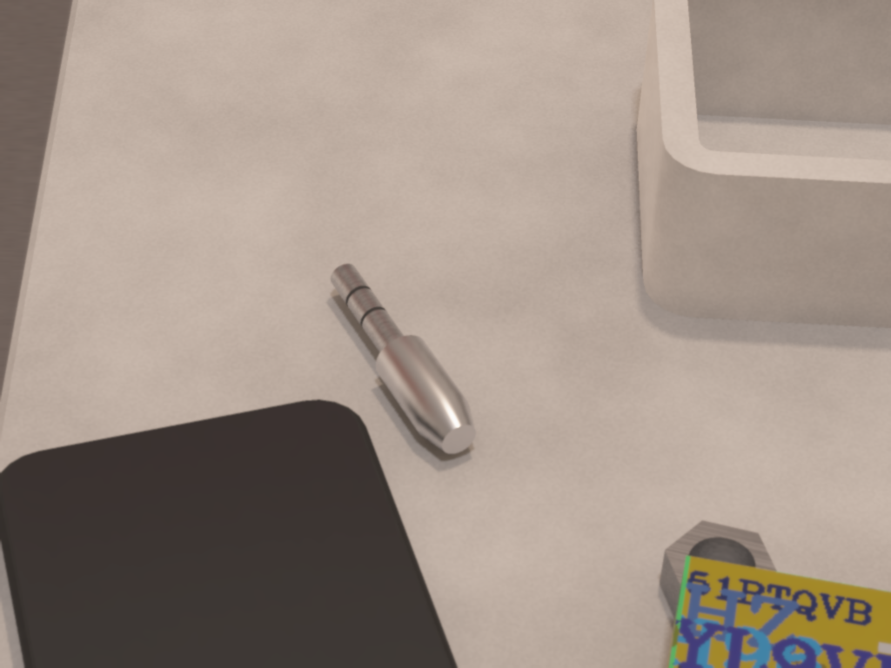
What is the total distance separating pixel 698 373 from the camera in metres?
0.435

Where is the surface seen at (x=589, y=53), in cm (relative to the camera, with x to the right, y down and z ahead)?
(3.7, -7.3, 52.1)

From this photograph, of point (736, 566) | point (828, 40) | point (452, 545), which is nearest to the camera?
point (736, 566)

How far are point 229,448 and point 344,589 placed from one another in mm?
43

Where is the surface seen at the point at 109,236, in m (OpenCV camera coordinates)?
(-0.078, -0.023, 0.462)

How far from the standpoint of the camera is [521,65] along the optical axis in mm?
516

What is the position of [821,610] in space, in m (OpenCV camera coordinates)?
(0.067, 0.049, 0.355)

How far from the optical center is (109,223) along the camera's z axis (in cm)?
46.5

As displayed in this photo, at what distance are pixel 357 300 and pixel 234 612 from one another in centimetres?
8.9

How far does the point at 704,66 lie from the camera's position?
1.600ft

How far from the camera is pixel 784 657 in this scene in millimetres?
347

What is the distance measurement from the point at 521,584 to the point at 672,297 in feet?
0.286

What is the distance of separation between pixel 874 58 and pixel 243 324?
0.167m

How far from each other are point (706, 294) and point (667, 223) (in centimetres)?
2.0

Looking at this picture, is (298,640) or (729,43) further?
(729,43)

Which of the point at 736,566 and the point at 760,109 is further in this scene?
the point at 760,109

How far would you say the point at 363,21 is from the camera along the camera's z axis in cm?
52.8

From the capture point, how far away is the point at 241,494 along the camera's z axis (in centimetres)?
39.4

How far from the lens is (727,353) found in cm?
44.0

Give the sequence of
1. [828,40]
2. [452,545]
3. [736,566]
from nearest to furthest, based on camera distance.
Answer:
[736,566]
[452,545]
[828,40]

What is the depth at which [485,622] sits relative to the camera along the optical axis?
15.09 inches

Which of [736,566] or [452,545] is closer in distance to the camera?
[736,566]

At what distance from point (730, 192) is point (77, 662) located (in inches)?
6.56
